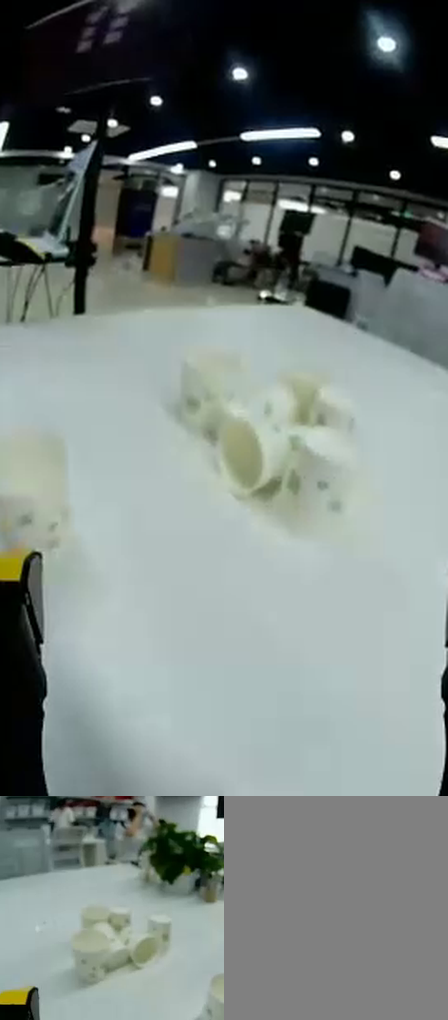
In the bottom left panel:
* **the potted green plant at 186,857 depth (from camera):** 73.2 cm
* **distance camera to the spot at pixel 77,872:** 115.7 cm
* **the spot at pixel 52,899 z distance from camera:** 74.5 cm
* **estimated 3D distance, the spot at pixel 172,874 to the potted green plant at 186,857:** 9.6 cm
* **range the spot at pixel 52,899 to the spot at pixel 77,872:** 44.8 cm
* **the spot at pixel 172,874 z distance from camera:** 79.2 cm
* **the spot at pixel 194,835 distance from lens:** 76.1 cm
